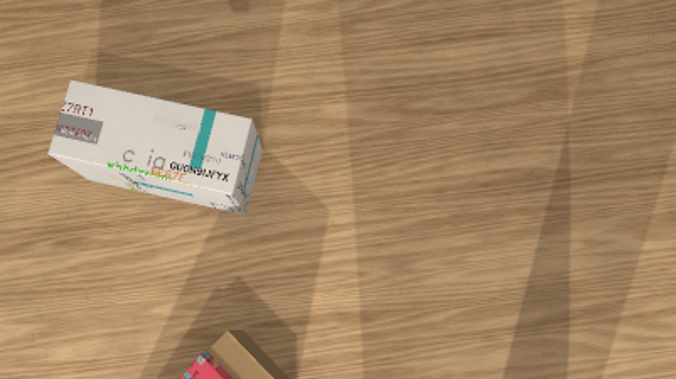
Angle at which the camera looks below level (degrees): 76 degrees
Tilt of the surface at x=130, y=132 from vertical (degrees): 90 degrees
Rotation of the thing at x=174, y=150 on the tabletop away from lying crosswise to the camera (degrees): 12 degrees
